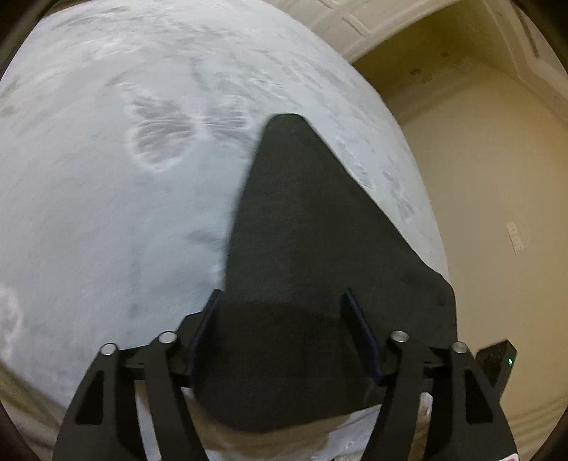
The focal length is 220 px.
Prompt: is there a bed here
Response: yes

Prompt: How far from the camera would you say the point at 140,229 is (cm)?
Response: Roughly 9.2 cm.

